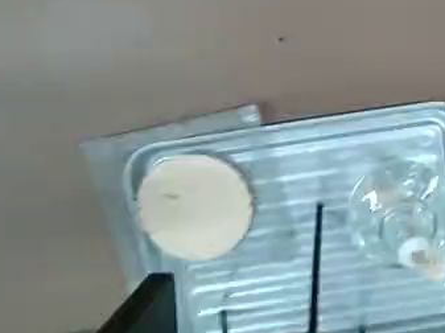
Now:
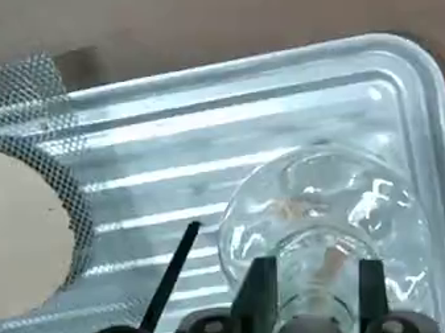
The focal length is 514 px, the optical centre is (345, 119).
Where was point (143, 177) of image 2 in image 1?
[291, 176]
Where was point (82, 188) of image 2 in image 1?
[255, 182]
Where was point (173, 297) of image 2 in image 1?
[301, 249]
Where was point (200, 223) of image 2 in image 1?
[323, 205]
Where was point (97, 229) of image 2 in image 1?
[260, 206]
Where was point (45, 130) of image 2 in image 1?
[240, 147]
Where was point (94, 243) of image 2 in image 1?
[257, 215]
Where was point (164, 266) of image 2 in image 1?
[298, 230]
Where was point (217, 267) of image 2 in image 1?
[330, 231]
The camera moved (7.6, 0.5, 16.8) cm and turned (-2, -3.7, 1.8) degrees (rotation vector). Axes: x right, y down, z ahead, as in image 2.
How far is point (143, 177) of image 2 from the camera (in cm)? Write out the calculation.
Same point in image 1: (291, 176)
Lens distortion: small
Corrected for the turn = (291, 176) rotated by (2, 3.7, -1.8) degrees = (326, 159)
Shift in x = 326 - 143 = 183 px
Pixels from centre = 326 - 345 = -19 px
Depth = (focal length * move right - pixels from centre * move ahead) / shift = (514 * 7.6 - (-19) * 16.8) / 183 = (3906.4 - (-319.2)) / 183 = 4225.6 / 183 = 23.1 cm
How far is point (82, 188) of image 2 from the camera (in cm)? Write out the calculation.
Same point in image 1: (255, 182)
Lens distortion: small
Corrected for the turn = (255, 182) rotated by (2, 3.7, -1.8) degrees = (291, 166)
Shift in x = 291 - 82 = 209 px
Pixels from centre = 291 - 345 = -54 px
Depth = (focal length * move right - pixels from centre * move ahead) / shift = (514 * 7.6 - (-54) * 16.8) / 209 = (3906.4 - (-907.2)) / 209 = 4813.6 / 209 = 23.0 cm
